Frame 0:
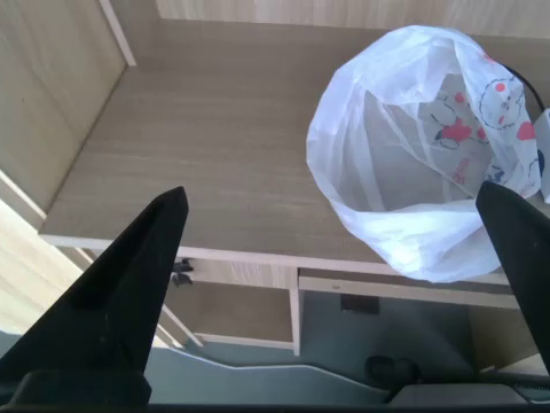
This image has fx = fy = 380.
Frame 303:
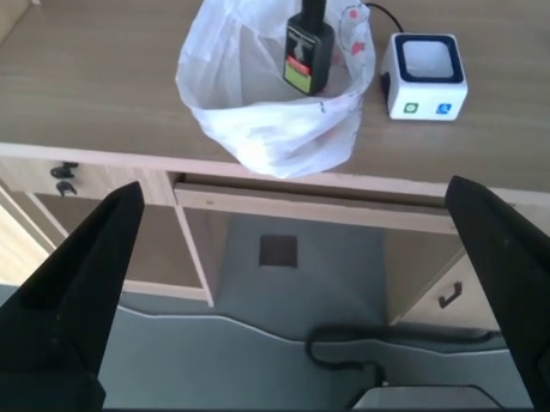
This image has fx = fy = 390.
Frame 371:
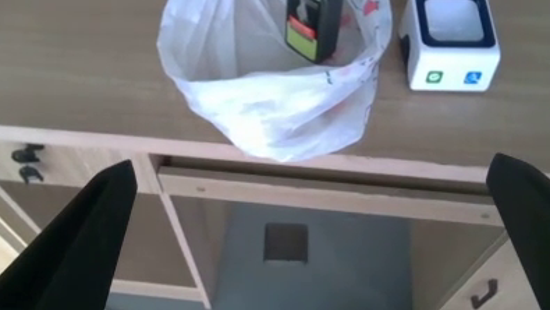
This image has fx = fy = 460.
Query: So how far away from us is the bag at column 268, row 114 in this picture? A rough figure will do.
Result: about 0.46 m
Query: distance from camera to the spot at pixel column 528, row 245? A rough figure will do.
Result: about 0.11 m
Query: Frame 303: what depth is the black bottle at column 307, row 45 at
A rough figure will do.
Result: about 0.52 m
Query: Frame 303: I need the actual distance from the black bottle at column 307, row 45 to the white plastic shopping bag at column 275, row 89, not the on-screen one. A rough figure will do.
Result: about 0.09 m
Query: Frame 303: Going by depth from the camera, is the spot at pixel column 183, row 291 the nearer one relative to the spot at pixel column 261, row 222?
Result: yes
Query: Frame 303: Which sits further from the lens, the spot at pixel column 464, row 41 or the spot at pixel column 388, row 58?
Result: the spot at pixel column 464, row 41
